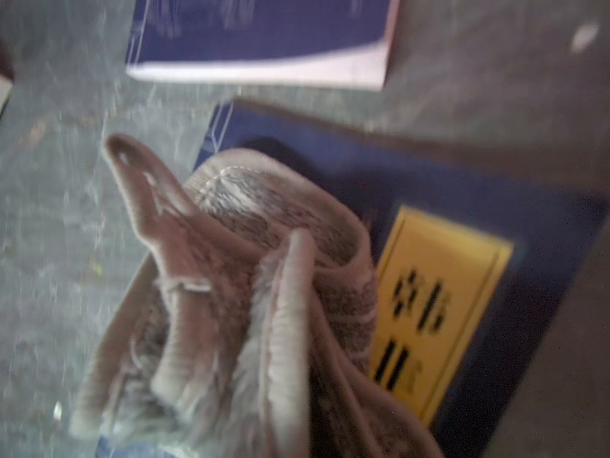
1. Tell me: point [27, 179] or point [549, 367], which is nearer the camera?
Point [549, 367].
2. Depth-wise, point [385, 296] or point [23, 157]: which comes first?
Point [385, 296].
3. Out of point [2, 372] and point [495, 436], which is closer in?
Point [495, 436].
